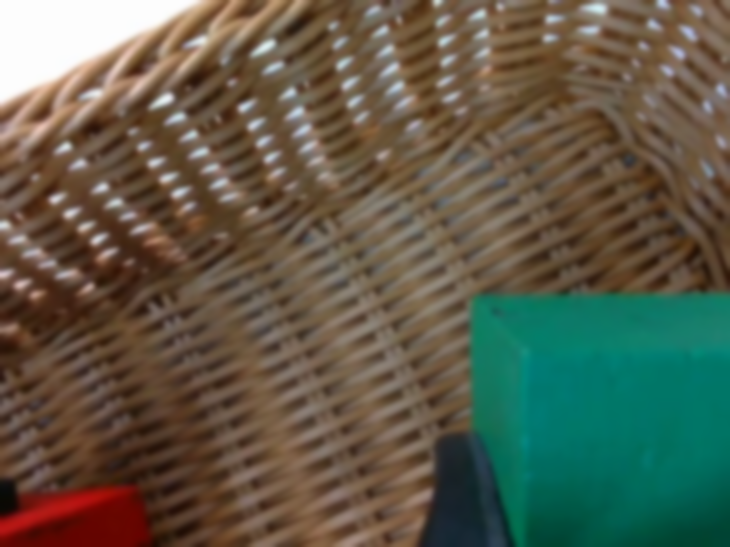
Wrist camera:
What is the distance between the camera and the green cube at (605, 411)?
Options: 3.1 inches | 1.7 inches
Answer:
3.1 inches
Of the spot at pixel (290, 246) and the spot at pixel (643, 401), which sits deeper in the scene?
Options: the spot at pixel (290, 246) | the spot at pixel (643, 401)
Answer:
the spot at pixel (290, 246)
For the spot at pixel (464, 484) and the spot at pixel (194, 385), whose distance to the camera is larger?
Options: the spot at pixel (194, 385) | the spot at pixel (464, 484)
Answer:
the spot at pixel (194, 385)
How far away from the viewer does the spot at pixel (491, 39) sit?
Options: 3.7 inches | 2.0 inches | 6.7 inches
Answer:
6.7 inches
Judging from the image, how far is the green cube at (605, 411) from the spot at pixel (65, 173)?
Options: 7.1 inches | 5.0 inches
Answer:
5.0 inches
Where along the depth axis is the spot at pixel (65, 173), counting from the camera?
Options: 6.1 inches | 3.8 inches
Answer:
6.1 inches
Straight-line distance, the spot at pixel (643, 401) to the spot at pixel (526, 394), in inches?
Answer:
0.5 inches
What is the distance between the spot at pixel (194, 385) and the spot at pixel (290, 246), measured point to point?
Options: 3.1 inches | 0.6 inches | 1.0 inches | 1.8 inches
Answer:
1.8 inches
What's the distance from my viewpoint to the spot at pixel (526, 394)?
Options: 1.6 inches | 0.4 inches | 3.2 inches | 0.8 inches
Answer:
3.2 inches
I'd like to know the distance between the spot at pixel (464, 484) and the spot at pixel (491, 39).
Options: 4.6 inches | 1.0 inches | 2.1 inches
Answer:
4.6 inches
